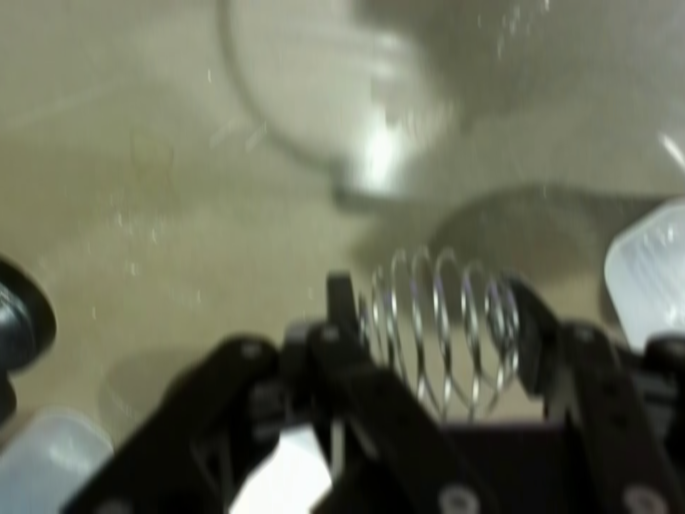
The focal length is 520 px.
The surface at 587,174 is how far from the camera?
approximately 25.9 cm

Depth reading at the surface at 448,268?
approximately 29.5 cm

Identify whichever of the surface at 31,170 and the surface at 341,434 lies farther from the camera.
the surface at 31,170

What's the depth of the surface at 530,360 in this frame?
approximately 14.1 cm

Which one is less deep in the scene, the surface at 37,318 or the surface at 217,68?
the surface at 217,68

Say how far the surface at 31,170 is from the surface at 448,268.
approximately 25.0 cm

